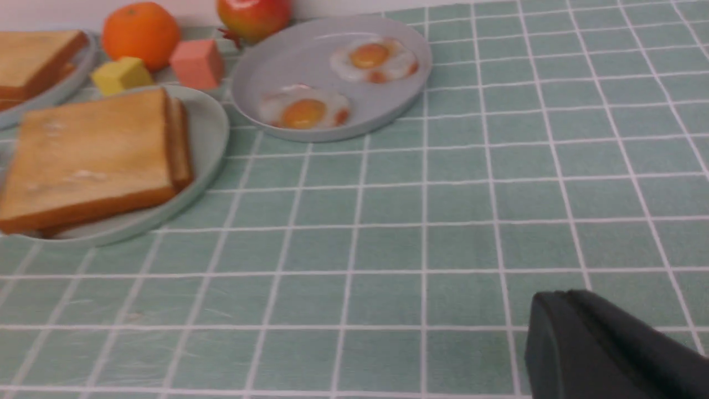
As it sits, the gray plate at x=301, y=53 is 1.6cm tall.
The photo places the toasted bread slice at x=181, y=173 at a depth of 37.9cm.
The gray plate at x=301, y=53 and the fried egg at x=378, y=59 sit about 9.0cm from each other.
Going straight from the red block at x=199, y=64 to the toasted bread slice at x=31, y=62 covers 18.1cm.
